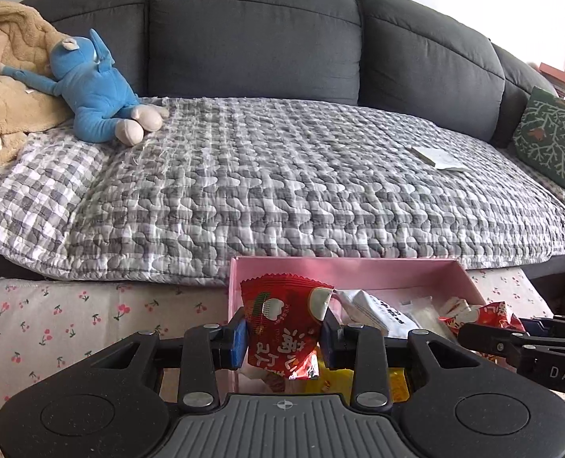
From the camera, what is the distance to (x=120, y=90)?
1.484 ft

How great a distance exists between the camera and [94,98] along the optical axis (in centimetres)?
41.9

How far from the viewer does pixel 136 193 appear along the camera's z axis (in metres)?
0.31

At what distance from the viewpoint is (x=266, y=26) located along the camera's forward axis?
1.983ft

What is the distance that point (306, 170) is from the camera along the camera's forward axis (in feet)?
1.23

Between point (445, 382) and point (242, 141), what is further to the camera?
point (242, 141)

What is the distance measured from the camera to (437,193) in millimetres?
369

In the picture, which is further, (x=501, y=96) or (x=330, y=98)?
(x=501, y=96)

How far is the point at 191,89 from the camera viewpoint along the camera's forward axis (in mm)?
621

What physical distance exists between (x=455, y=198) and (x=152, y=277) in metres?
0.39

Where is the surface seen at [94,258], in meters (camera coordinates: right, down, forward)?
(-0.193, 0.028, 0.259)

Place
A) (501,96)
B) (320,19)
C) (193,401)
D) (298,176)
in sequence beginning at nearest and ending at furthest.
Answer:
(193,401) < (298,176) < (320,19) < (501,96)

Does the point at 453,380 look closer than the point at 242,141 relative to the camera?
Yes

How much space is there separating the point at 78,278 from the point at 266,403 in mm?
278

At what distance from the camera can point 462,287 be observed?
0.28 m

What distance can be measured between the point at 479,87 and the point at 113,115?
105.9 centimetres

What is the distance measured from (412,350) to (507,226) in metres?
0.43

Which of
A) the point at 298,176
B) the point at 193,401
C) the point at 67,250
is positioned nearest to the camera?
the point at 193,401

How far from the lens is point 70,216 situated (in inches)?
11.74

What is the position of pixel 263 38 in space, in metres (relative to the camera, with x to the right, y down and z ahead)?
(-0.048, -0.462, 0.611)

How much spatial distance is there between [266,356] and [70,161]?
41.7cm

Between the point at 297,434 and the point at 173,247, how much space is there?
0.25 m

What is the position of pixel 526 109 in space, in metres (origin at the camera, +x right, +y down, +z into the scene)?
(0.936, -0.478, 0.787)
